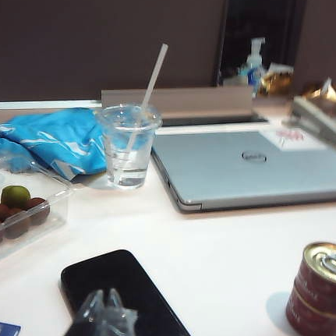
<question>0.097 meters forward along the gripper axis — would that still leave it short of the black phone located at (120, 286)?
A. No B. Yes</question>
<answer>B. Yes</answer>
